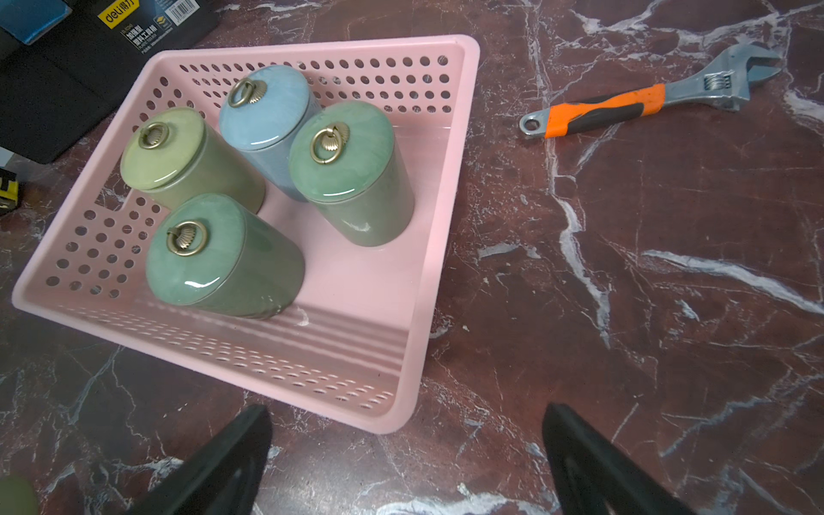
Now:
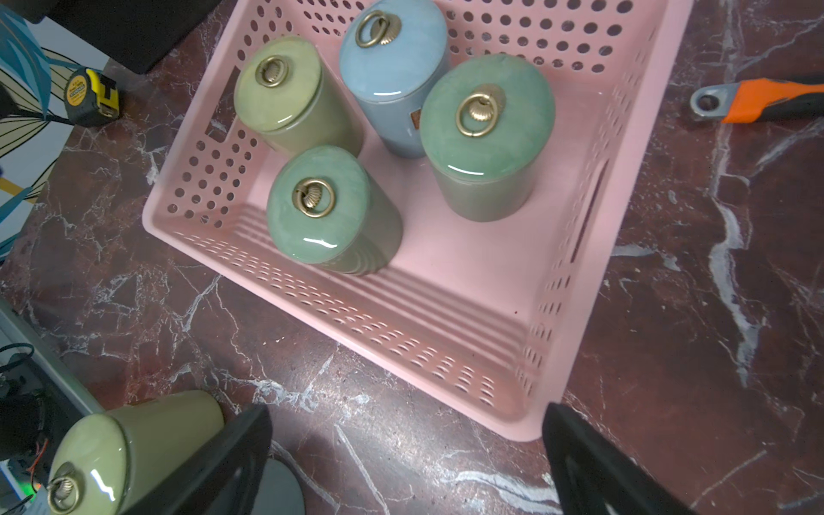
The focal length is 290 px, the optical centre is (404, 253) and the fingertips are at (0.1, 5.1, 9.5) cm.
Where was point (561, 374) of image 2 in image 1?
[417, 361]
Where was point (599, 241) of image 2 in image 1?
[437, 231]
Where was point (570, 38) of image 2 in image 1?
[416, 88]
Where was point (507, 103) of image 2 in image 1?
[351, 134]
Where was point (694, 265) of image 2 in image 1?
[550, 251]
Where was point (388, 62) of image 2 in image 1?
[258, 117]
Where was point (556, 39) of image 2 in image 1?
[407, 90]
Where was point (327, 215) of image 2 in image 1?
[200, 252]
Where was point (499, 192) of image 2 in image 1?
[366, 210]
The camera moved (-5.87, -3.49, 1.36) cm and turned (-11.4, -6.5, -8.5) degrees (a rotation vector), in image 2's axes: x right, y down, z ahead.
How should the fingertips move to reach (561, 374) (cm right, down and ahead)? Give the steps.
Same point in image 1: (417, 361)
Lens distortion: small
Without the rotation = (417, 361) rotated by (11.4, 6.5, 8.5) degrees = (437, 303)
Shift in x = 437 - 561 = -124 px
Pixels from centre = 437 - 404 = 33 px
Depth = (focal length * move right - pixels from centre * move ahead) / shift = (290 * (-5.87) - 33 * 1.36) / (-124) = (-1702.3 - 44.88) / (-124) = -1747.18 / (-124) = 14.1 cm
Right of the camera ≈ 7.7 cm
Down from the camera ≈ 5.5 cm
Offset = (right, down, depth) - fingertips = (7.7, 5.5, 14.1) - (0.1, 5.1, 9.5) = (7.6, 0.4, 4.6) cm
Between the fingers? no
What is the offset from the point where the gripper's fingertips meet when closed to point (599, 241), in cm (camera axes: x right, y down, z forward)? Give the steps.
Same point in image 1: (437, 231)
Lens distortion: small
Without the rotation = (437, 231) rotated by (11.4, 6.5, 8.5) degrees = (480, 178)
Shift in x = 480 - 599 = -119 px
Pixels from centre = 480 - 404 = 76 px
Depth = (focal length * move right - pixels from centre * move ahead) / shift = (290 * (-5.87) - 76 * 1.36) / (-119) = (-1702.3 - 103.36) / (-119) = -1805.66 / (-119) = 15.2 cm
Right of the camera = (x - centre x) * depth / focal length = (599 - 404) * 15.2 / 290 = 10.2 cm
Down from the camera = (y - centre y) * depth / focal length = (241 - 253) * 15.2 / 290 = -0.6 cm
Offset = (right, down, depth) - fingertips = (10.2, -0.6, 15.2) - (0.1, 5.1, 9.5) = (10.1, -5.7, 5.7) cm
Between the fingers? no
